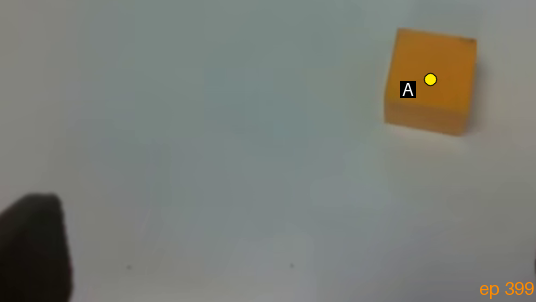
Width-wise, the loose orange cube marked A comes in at 4.1 cm.
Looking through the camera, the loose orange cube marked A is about 32.2 cm away.
